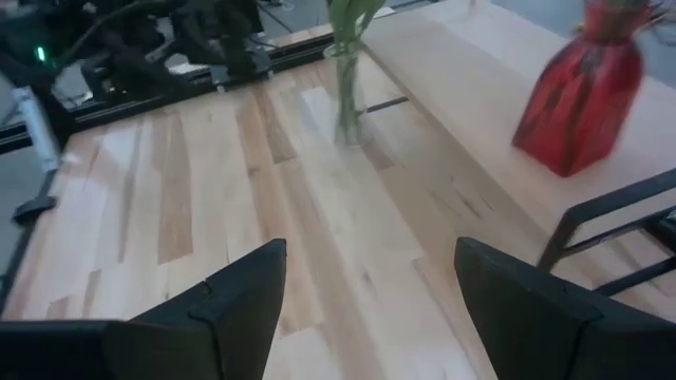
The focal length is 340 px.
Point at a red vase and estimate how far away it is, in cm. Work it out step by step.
Pixel: (587, 83)
Edge pixels: (546, 66), (631, 103)
Apparent span = √((631 − 546)² + (103 − 66)²) = 93 px
Physical span ≈ 5.8 cm
Depth = focal length × physical span ÷ apparent span = 340 × 5.8 ÷ 93 = 21.2 cm
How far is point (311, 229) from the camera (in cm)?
43.2
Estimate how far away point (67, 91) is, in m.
0.701
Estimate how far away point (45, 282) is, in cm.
43.0
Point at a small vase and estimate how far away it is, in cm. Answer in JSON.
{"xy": [351, 130], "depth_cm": 53.9}
